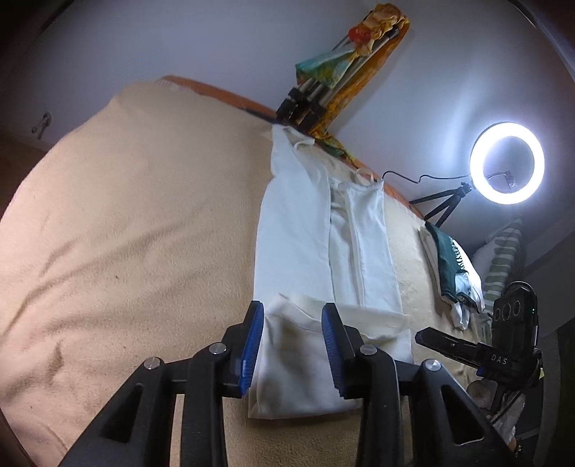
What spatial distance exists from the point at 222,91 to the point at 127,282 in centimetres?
43.2

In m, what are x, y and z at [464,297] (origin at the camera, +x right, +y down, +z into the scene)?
(0.437, 0.125, 0.415)

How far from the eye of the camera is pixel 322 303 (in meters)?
0.166

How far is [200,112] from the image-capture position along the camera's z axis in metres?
0.268

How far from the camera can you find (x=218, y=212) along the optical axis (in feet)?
0.669

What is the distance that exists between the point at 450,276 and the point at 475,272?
0.260 m

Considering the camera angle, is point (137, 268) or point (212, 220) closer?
point (137, 268)

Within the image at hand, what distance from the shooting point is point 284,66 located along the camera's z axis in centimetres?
34.2

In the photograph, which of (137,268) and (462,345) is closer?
(137,268)

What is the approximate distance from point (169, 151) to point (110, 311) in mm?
179

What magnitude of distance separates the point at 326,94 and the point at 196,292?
0.408 m

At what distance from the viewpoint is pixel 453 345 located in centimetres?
19.2

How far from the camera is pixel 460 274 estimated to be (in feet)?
1.459

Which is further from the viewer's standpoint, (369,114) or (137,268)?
(369,114)

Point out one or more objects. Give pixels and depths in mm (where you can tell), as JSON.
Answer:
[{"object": "striped pillow", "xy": [503, 259]}, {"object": "ring light", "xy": [507, 163]}, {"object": "beige blanket", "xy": [126, 223], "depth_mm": 145}]

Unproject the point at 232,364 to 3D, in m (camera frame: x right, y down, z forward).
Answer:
(-0.021, 0.042, 0.070)

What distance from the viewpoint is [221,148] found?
0.252 meters

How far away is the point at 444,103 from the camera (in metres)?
0.356
